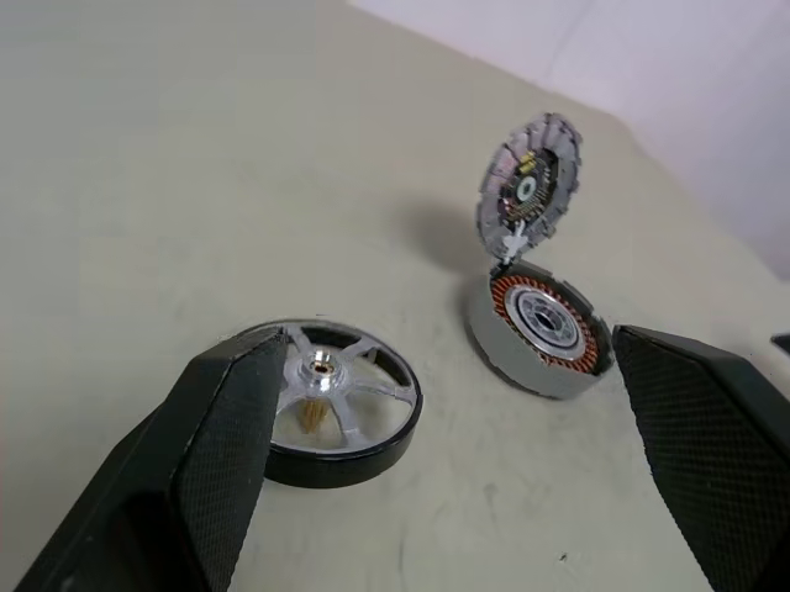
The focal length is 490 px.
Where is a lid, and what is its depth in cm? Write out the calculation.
Pixel: (531, 181)
Edge pixels: (495, 256), (562, 116)
Span in the image = √((562 - 495)² + (256 - 116)²) = 155 px
Physical span ≈ 8.3 cm
Depth = focal length × physical span / span in the image = 490 × 8.3 / 155 = 26.2 cm
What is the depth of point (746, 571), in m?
0.06
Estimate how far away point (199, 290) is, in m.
0.22
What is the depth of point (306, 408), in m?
0.18
